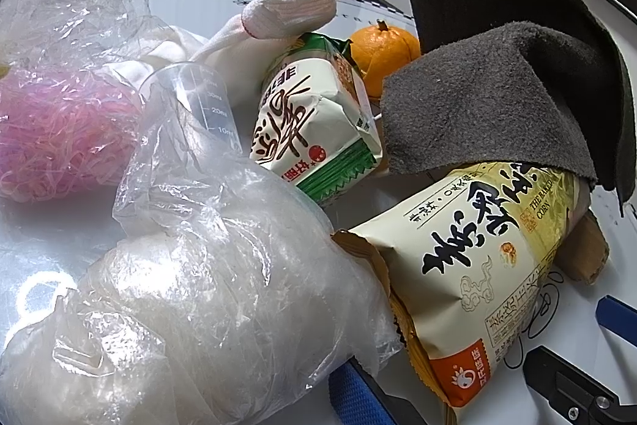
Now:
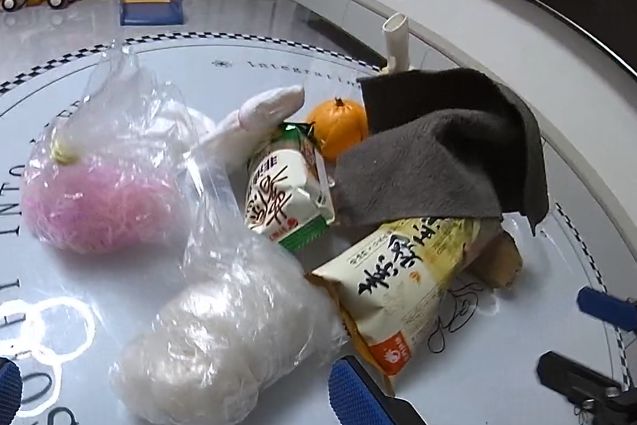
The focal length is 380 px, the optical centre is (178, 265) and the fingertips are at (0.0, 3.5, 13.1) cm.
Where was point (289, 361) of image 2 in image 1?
[295, 383]
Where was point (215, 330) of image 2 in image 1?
[146, 322]
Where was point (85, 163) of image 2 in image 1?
[16, 76]
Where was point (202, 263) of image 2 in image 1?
[149, 202]
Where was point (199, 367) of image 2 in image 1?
[107, 390]
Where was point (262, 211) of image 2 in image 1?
[273, 142]
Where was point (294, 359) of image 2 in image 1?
[306, 381]
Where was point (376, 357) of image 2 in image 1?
[438, 378]
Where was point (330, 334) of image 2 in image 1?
[371, 337]
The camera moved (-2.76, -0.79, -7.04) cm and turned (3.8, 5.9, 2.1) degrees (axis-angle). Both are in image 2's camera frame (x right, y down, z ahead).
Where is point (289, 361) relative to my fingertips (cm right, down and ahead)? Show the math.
In image 1: (295, 383)
Lens distortion: small
With the camera's turn undone = (295, 383) rotated by (-3.8, -5.9, -2.1) degrees = (260, 404)
Shift in y = 404 − 361 = 43 px
Pixels from centre = 404 − 265 = 139 px
Depth = (focal length × move down − pixels from centre × move ahead) ÷ shift = (380 × (-0.79) − 139 × (-7.04)) ÷ 43 = (-300.2 − (-978.56)) ÷ 43 = 678.36 ÷ 43 = 15.8 cm
Right of the camera ≈ 4.9 cm
Down from the camera ≈ 4.2 cm
From the fingertips = (right, down, depth) − fingertips = (4.9, 4.2, 15.8) − (0.0, 3.5, 13.1) = (4.9, 0.7, 2.7) cm
Between the fingers? no
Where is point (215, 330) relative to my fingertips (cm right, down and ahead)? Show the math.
In image 1: (146, 322)
Lens distortion: small
With the camera's turn undone = (146, 322) rotated by (-3.8, -5.9, -2.1) degrees = (108, 351)
Shift in x = 108 − 215 = -107 px
Pixels from centre = 108 − 178 = -70 px
Depth = (focal length × move right − pixels from centre × move ahead) ÷ shift = (380 × (-2.76) − (-70) × (-7.04)) ÷ (-107) = (-1048.8 − 492.8) ÷ (-107) = -1541.6 ÷ (-107) = 14.4 cm
Right of the camera = (x − centre x) × depth ÷ focal length = (215 − 178) × 14.4 ÷ 380 = 1.4 cm
Down from the camera = (y − centre y) × depth ÷ focal length = (330 − 265) × 14.4 ÷ 380 = 2.5 cm
From the fingertips = (right, down, depth) − fingertips = (1.4, 2.5, 14.4) − (0.0, 3.5, 13.1) = (1.4, -1.0, 1.3) cm
Between the fingers? no
